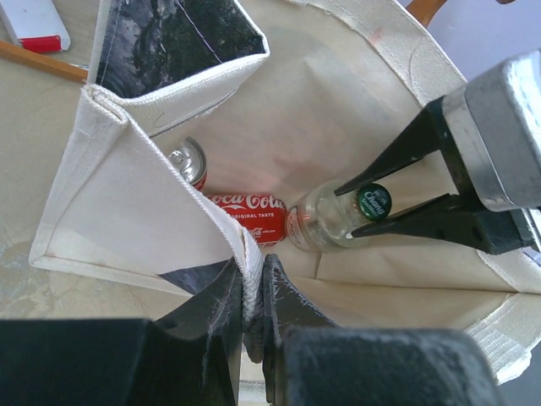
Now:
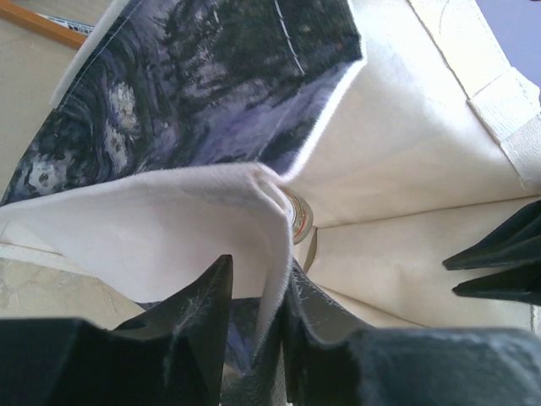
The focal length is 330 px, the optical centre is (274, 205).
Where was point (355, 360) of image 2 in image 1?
on the gripper
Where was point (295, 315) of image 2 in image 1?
on the gripper
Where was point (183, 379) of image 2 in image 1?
on the gripper
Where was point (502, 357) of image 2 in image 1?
on the gripper
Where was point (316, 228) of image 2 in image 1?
hidden
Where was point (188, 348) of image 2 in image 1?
on the gripper
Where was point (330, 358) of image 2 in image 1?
on the gripper
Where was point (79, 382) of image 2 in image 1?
on the gripper
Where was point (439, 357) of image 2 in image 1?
on the gripper
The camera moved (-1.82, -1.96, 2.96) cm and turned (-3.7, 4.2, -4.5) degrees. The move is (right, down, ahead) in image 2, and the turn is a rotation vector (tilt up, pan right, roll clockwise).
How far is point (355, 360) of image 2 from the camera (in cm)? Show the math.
Same point in image 1: it moves with the camera, so can't triangulate
Estimated depth ≈ 3.5 cm
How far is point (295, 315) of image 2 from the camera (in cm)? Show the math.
Same point in image 1: it moves with the camera, so can't triangulate
Estimated depth ≈ 8.1 cm
